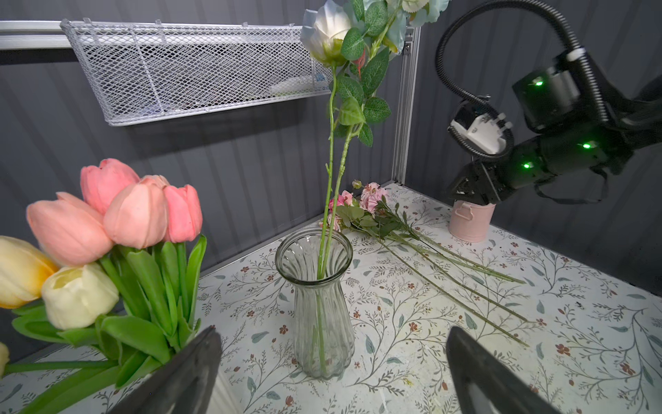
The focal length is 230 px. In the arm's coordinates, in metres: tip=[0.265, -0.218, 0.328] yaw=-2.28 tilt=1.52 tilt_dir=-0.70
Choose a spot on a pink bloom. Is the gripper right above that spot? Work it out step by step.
Pink bloom: pixel (104, 180)
Spot straight below the gripper: below the image
Gap right in the image ≈ -0.155 m
Gap up in the image ≈ 0.090 m
Image right, in the arm's axes = (cos(yaw), sin(yaw)) = (cos(-2.28), sin(-2.28)) = (-0.651, -0.759)
Image up, in the arm's axes = (-sin(yaw), cos(yaw)) = (0.759, -0.651)
Move = gap right * image right + gap up * image up = -0.155 * (-0.651, -0.759) + 0.090 * (0.759, -0.651) = (0.169, 0.059) m
Goal = tip + move = (0.265, -0.218) + (0.169, 0.059) = (0.434, -0.159) m
Distance to move = sqrt(0.169^2 + 0.059^2) = 0.179 m
Lined up (within 0.02 m)? 0.179 >= 0.02, so no
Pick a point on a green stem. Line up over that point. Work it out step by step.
Green stem: pixel (86, 365)
Spot straight below the gripper: below the image
Gap right in the image ≈ -0.189 m
Gap up in the image ≈ 0.036 m
Image right, in the arm's axes = (cos(yaw), sin(yaw)) = (cos(-2.28), sin(-2.28)) = (-0.651, -0.759)
Image up, in the arm's axes = (-sin(yaw), cos(yaw)) = (0.759, -0.651)
Move = gap right * image right + gap up * image up = -0.189 * (-0.651, -0.759) + 0.036 * (0.759, -0.651) = (0.150, 0.120) m
Goal = tip + move = (0.265, -0.218) + (0.150, 0.120) = (0.415, -0.098) m
Distance to move = sqrt(0.150^2 + 0.120^2) = 0.192 m
Lined up before the move (within 0.02 m)? 0.192 >= 0.02, so no
